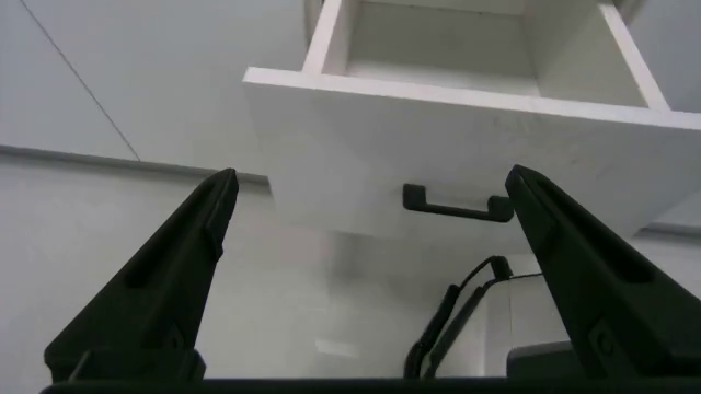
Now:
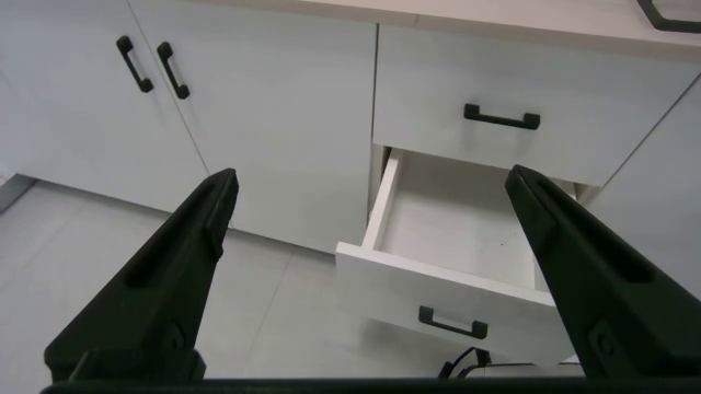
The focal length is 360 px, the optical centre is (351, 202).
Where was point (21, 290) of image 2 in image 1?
out of view
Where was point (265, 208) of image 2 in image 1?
[172, 116]
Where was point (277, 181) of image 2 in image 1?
[175, 60]
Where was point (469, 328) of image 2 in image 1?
[484, 209]
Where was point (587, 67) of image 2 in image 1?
out of view
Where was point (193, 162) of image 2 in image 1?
[42, 47]
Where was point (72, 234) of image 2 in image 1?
out of view
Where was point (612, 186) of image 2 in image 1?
out of view
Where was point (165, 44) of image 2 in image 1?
out of view
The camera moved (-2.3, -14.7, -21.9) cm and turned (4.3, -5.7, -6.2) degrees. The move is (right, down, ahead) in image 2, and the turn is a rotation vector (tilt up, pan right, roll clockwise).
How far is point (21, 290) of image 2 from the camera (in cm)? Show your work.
Same point in image 1: out of view, so can't triangulate
Depth by eye ≈ 102.0 cm
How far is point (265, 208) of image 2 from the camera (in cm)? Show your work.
Same point in image 1: (172, 116)
Lens distortion: small
With the camera's turn undone = (172, 116) rotated by (-4.3, 5.7, 6.2) degrees = (225, 131)
Disparity in y = 131 − 208 = -77 px
Pixels from centre = 131 − 202 = -71 px
Depth = (focal length × move down − pixels from centre × move ahead) / disparity = (360 × (-14.7) − (-71) × (-21.9)) / (-77) = (-5292 − 1554.9) / (-77) = -6846.9 / (-77) = 88.9 cm
